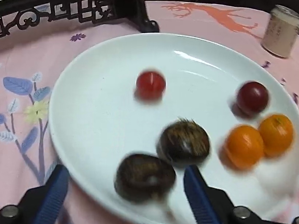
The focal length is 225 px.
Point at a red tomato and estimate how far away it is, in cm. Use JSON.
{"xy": [150, 85], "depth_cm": 22.7}
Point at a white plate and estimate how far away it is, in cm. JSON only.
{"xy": [88, 112], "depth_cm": 21.3}
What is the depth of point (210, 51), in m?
0.279
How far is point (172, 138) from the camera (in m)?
0.167
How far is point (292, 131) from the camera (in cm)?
16.5
